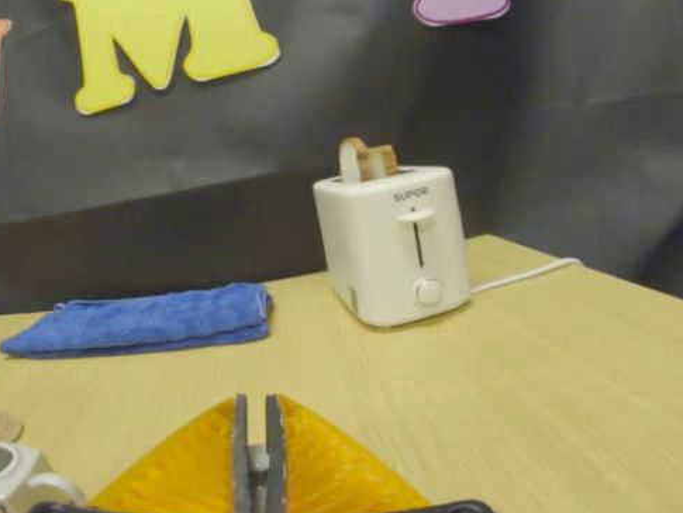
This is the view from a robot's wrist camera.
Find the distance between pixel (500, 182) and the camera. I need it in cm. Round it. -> 66
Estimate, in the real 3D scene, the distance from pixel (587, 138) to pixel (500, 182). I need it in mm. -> 167
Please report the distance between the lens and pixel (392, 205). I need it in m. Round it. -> 0.41
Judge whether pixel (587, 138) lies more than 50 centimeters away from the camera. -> Yep.
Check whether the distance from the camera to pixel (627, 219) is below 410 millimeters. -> Nope.
